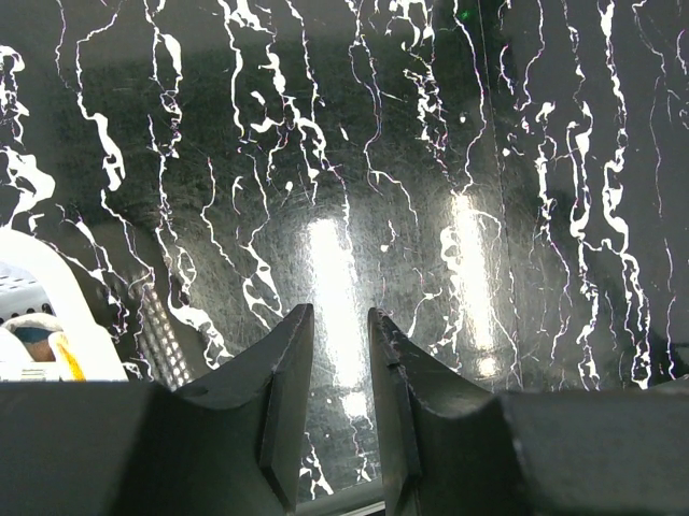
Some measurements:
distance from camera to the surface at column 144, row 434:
3 centimetres
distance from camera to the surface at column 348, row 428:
35 centimetres
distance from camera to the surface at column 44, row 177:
28 centimetres
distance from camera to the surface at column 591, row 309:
40 centimetres
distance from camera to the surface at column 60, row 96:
28 centimetres
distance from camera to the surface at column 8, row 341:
25 centimetres
